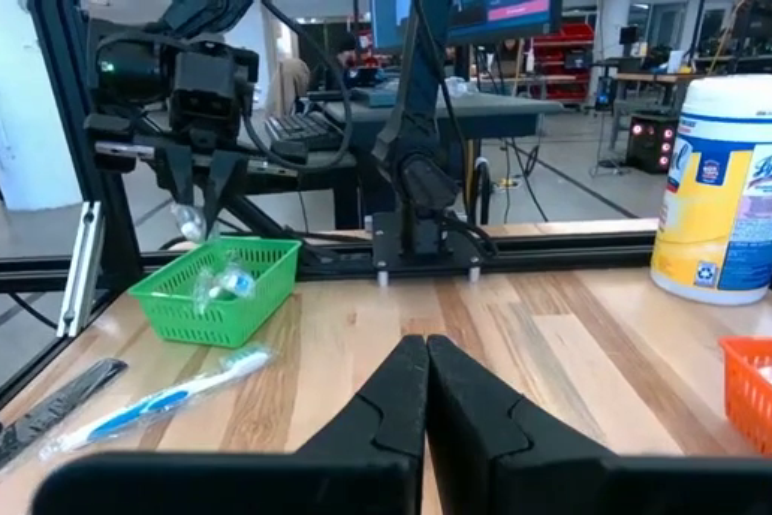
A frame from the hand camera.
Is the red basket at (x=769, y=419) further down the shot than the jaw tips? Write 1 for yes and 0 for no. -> 1
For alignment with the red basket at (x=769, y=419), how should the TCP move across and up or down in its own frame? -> 22.6 cm right, 13.1 cm down
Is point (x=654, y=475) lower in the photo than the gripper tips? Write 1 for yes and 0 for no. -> 1
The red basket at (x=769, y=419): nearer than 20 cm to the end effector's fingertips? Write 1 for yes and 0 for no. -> 0
